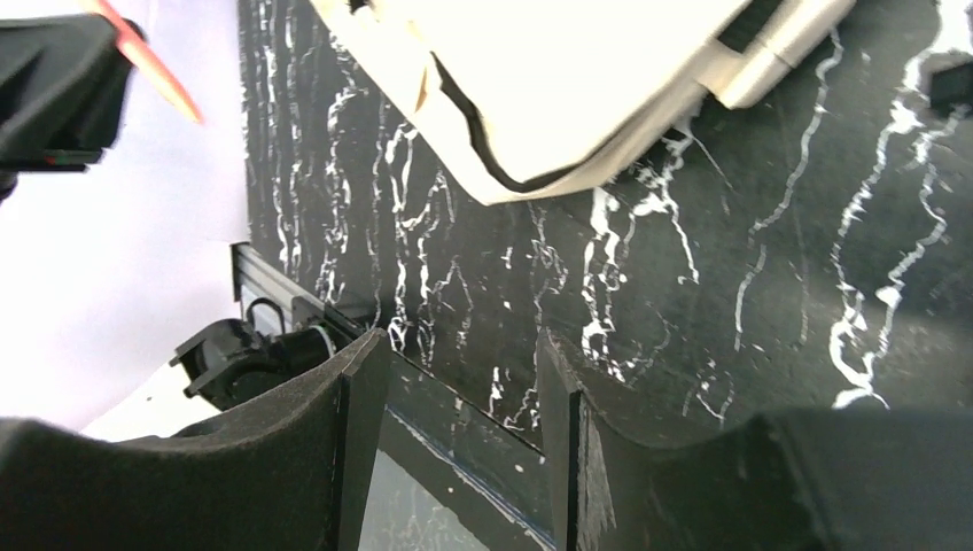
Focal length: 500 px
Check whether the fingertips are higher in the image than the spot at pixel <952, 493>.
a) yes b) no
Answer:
a
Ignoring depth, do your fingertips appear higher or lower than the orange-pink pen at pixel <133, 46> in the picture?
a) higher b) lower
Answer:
b
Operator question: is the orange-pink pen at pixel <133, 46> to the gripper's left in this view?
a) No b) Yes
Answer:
b
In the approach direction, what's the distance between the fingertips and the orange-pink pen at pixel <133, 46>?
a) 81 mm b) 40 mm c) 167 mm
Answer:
c
